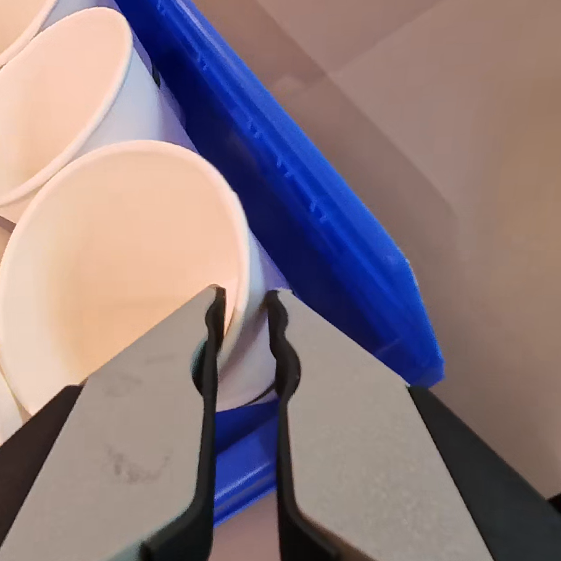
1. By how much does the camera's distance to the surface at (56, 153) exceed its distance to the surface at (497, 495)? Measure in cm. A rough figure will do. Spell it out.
eleven centimetres
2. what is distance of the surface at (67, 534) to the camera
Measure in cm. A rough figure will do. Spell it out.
six centimetres
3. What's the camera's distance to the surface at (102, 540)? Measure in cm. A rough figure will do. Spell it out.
six centimetres
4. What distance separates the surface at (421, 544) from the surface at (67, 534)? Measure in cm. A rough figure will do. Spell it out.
five centimetres
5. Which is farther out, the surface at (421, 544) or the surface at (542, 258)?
the surface at (542, 258)
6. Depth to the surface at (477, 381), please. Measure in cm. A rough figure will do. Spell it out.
twenty centimetres
